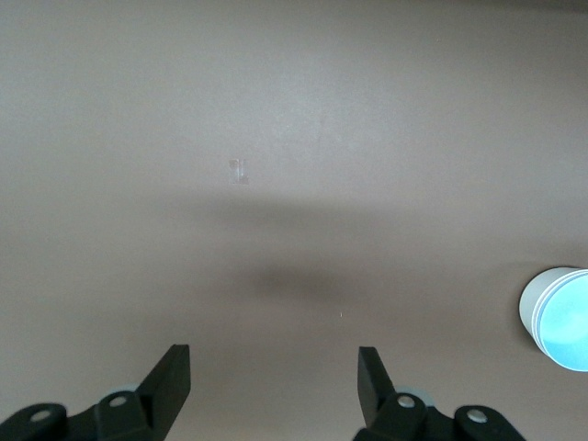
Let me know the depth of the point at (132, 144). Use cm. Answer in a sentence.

The depth is 42.1 centimeters.

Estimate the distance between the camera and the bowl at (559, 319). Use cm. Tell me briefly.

43.0 centimeters, roughly.

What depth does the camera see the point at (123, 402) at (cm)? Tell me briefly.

About 10.7 centimeters from the camera.

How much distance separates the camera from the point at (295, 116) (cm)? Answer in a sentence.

Its depth is about 41.4 centimeters.

